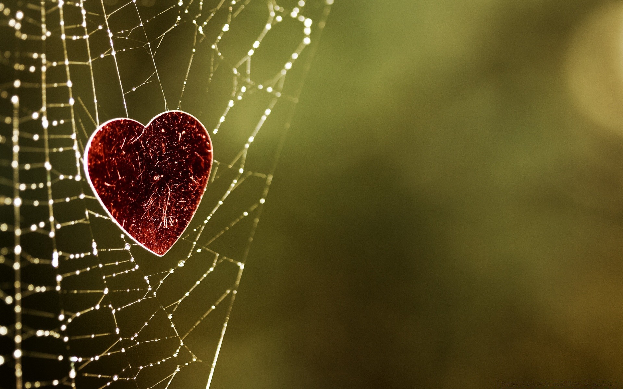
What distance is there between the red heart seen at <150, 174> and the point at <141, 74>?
About 2.9 cm

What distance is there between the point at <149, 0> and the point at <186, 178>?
About 3.5 cm

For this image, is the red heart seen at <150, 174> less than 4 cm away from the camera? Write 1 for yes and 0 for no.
0

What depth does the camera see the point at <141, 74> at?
About 7.2 cm

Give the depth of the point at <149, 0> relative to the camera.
About 7.0 cm

